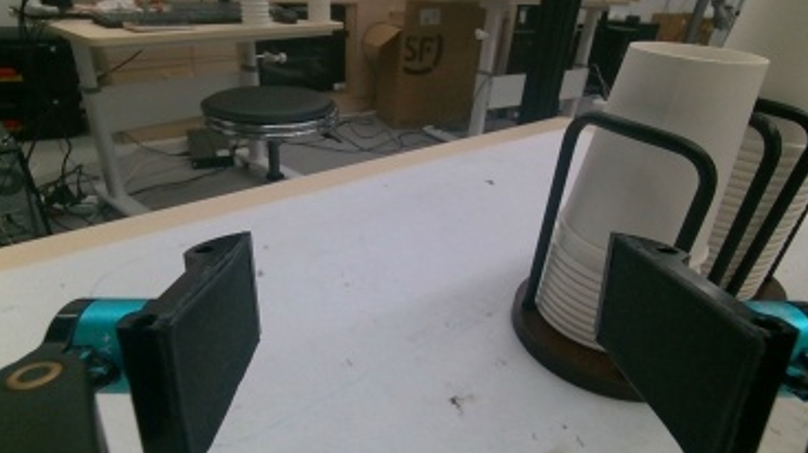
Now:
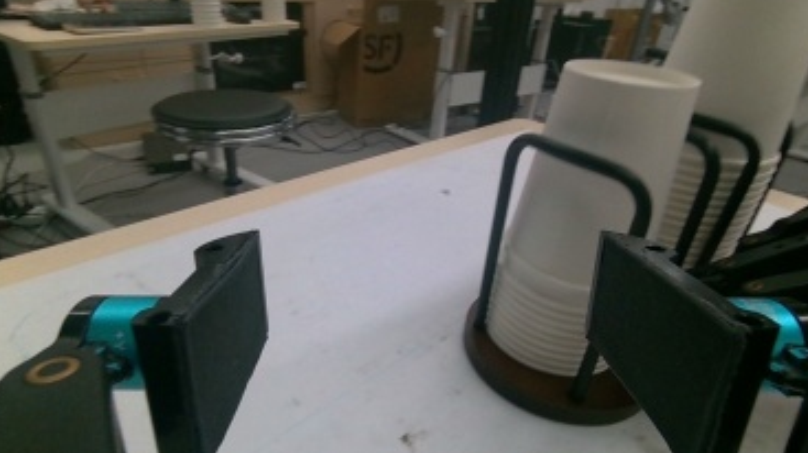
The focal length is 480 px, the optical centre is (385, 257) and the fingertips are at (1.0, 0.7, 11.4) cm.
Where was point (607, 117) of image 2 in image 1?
[673, 94]
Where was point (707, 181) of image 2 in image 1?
[765, 166]
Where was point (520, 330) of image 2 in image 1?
[572, 308]
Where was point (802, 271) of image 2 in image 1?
out of view
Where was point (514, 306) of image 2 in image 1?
[567, 284]
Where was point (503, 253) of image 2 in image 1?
[557, 233]
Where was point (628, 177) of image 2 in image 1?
[695, 151]
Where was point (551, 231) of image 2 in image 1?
[609, 208]
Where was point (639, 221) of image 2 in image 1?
[701, 200]
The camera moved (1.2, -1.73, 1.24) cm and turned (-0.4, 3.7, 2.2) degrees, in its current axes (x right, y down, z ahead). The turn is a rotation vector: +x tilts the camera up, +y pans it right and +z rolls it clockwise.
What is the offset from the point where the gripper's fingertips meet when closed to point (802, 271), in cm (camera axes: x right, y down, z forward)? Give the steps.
Match in image 1: out of view, so can't triangulate
Depth ~ 21.5 cm
Right of the camera ~ 18.9 cm
Down from the camera ~ 0.6 cm
From the fingertips = (right, down, depth) - fingertips = (18.9, 0.6, 21.5) - (1.0, 0.7, 11.4) = (17.9, -0.1, 10.1) cm
Would the fingertips close on that exact spot? no
